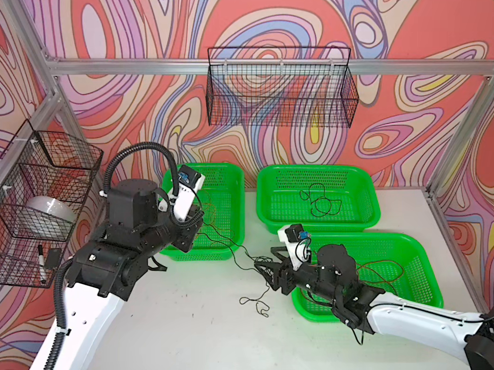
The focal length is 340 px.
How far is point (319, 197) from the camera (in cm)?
121.1
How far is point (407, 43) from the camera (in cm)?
92.2
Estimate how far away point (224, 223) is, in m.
1.134
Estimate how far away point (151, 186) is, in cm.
50.5
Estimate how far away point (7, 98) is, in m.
0.789
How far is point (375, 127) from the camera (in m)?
1.110
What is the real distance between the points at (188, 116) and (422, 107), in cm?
72.1
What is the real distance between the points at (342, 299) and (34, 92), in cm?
91.1
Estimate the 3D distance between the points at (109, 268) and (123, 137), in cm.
78.1
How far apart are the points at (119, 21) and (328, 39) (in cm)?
53.5
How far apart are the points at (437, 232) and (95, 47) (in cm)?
115.1
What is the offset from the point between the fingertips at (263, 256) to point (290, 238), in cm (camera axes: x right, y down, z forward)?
5.2, -4.6, -10.0
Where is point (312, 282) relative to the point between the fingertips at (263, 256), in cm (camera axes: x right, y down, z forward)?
9.8, 4.5, -9.7
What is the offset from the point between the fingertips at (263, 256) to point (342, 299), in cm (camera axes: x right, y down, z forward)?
14.4, 6.6, -15.9
